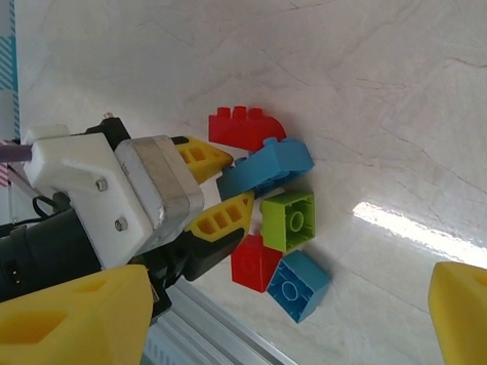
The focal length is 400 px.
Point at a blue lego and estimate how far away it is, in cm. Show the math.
Pixel: (299, 284)
Edges: (279, 266), (318, 305)
Apparent span = √((318 - 279)² + (305 - 266)²) = 55 px
Real span ≈ 3.7 cm
Distance = focal length · real span / apparent span = 400 · 3.7 / 55 = 26.9 cm
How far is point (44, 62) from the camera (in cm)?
54.0
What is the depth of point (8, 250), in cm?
20.0
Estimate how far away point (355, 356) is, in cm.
26.5
